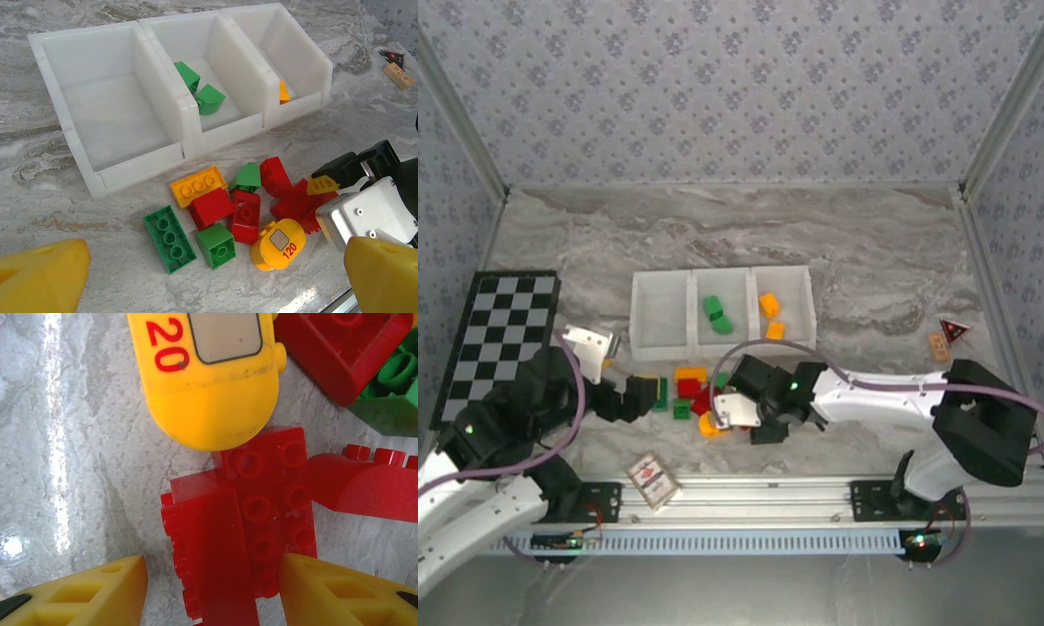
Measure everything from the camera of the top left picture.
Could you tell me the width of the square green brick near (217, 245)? about 1.4in
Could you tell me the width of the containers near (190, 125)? about 7.2in
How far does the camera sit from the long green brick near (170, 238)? about 10.6in
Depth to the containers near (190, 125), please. about 11.1in
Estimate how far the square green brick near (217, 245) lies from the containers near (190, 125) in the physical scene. about 5.2in
